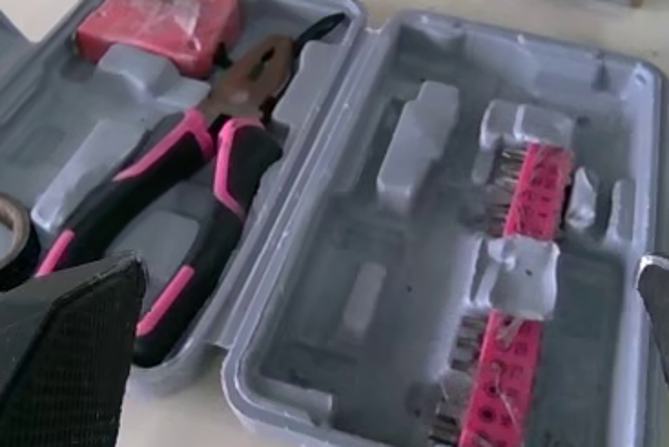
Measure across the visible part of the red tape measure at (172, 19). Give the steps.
Real size: about 6.0 cm
Endpoints: (99, 7), (238, 30)
Size in the image = sqrt((238 - 99)^2 + (30 - 7)^2) = 141 px
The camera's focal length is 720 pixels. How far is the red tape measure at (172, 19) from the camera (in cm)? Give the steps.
Depth = focal length * real size / size in the image = 720 * 6.0 / 141 = 30.6 cm
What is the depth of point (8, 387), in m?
0.064
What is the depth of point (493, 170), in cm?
27.0
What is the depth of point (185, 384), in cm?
22.0
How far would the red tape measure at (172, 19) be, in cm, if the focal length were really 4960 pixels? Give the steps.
Depth = focal length * real size / size in the image = 4960 * 6.0 / 141 = 211.1 cm
